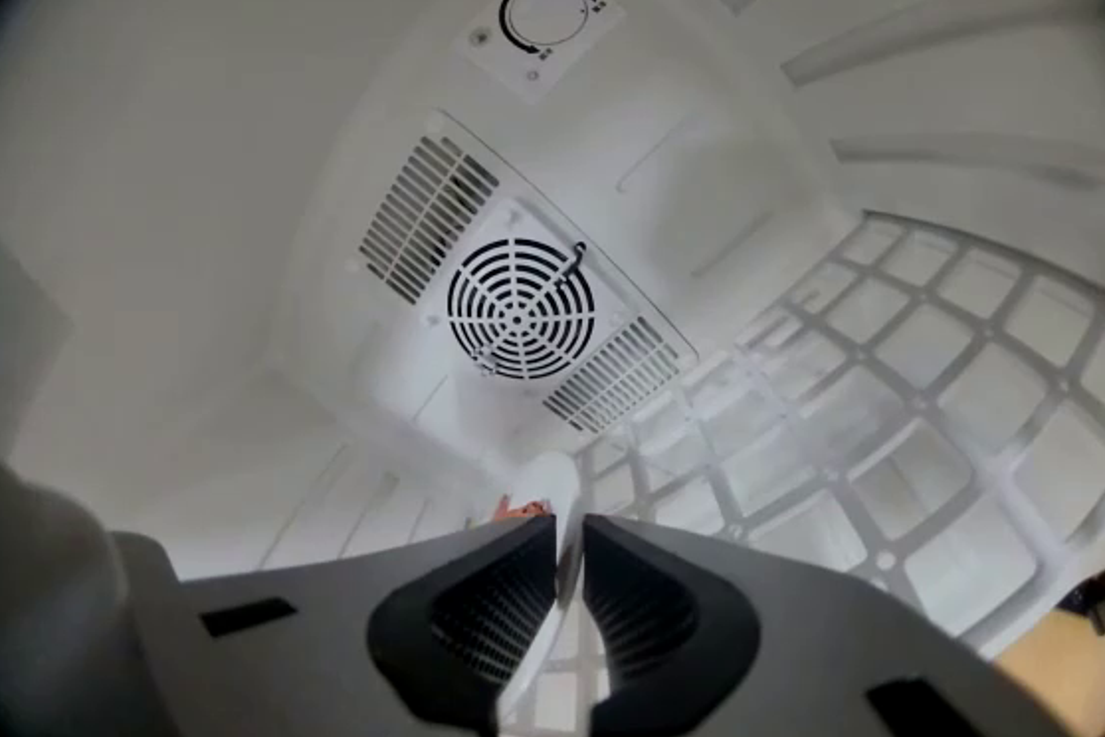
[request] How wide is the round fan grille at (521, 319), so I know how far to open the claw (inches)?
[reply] 3in wide.
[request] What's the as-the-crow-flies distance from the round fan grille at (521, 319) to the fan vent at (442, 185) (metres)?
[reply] About 0.08m.
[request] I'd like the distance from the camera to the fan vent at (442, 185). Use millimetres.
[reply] I'd estimate 127mm.
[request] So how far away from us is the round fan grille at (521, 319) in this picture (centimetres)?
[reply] Its depth is about 15cm.
